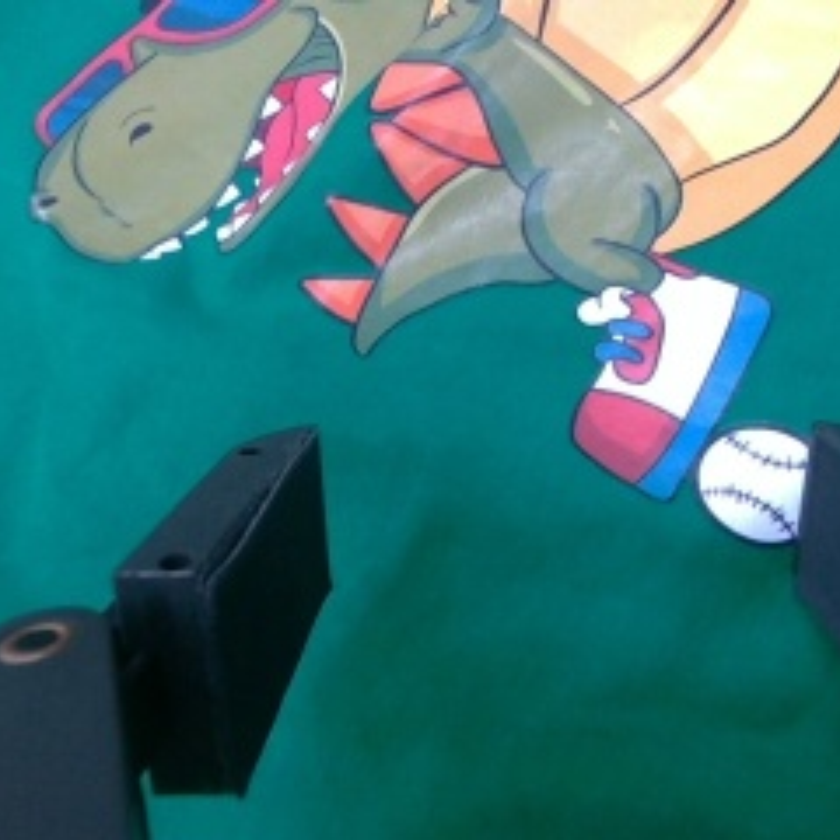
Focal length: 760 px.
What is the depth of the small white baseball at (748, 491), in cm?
9.8
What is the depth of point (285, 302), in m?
0.129
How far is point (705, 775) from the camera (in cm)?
8.3
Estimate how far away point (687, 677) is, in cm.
8.7
